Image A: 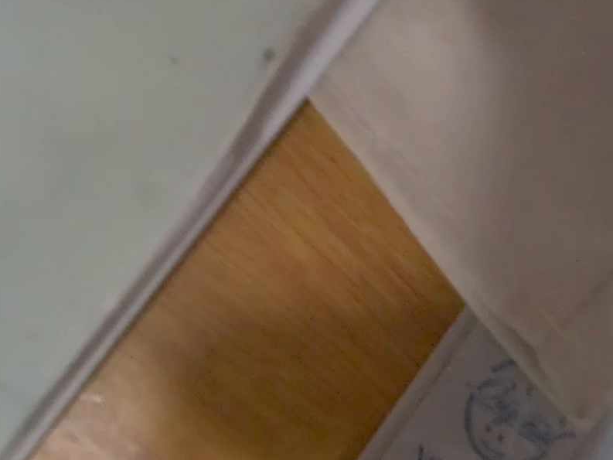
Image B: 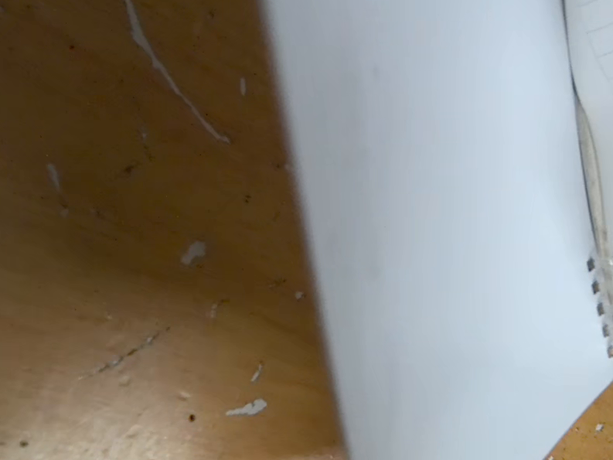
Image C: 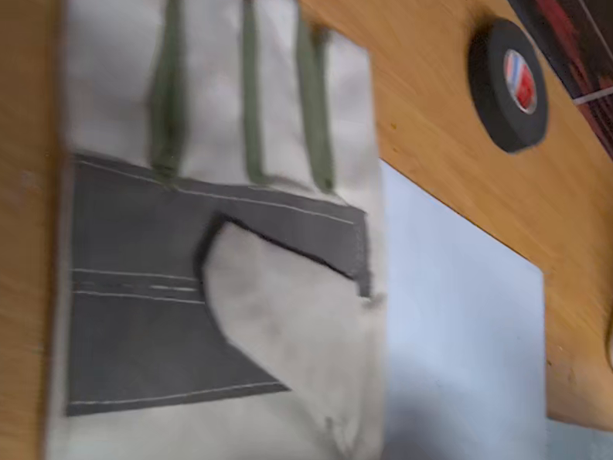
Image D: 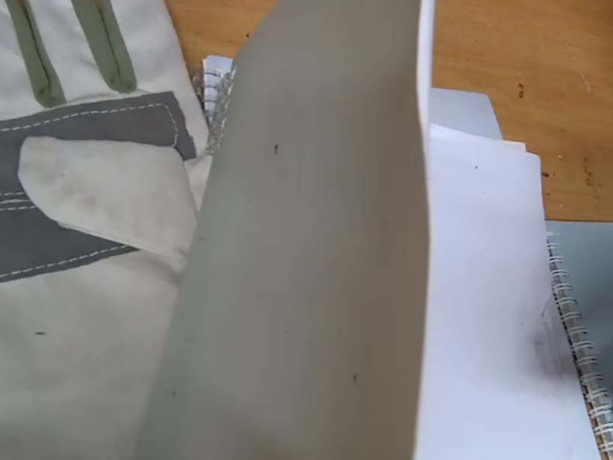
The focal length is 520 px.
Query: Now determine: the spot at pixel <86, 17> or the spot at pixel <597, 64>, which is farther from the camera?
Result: The spot at pixel <597, 64>.
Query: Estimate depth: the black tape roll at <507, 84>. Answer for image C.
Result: 36.7cm.
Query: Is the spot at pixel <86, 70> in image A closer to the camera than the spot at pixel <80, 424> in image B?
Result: Yes.
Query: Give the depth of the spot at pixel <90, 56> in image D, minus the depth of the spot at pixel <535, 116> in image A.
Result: 22.1cm.
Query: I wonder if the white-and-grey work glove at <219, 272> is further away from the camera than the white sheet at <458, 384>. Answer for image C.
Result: No.
